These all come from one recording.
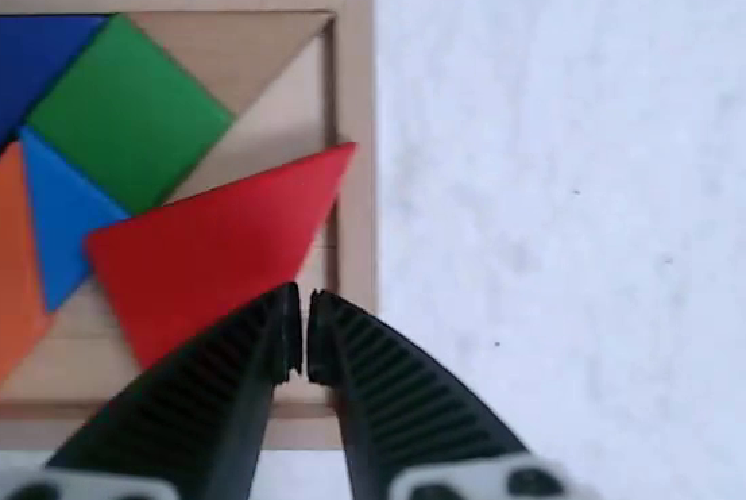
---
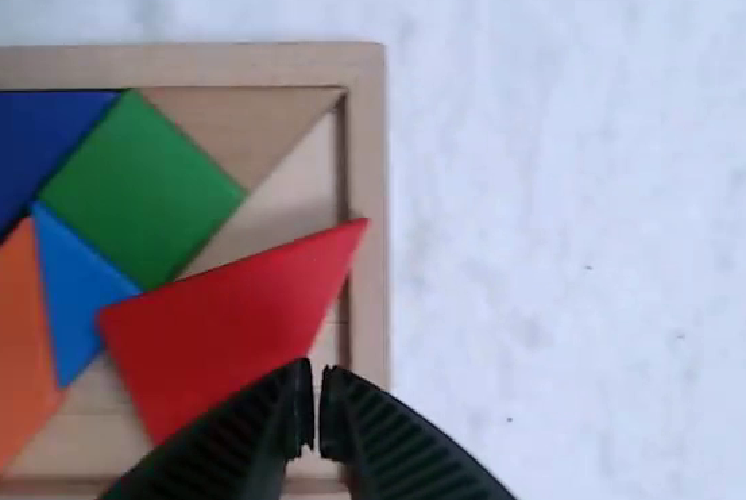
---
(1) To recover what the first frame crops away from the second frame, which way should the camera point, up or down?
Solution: up
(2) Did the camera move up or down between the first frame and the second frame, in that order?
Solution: up
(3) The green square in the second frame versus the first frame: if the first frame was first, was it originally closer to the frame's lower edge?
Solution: no
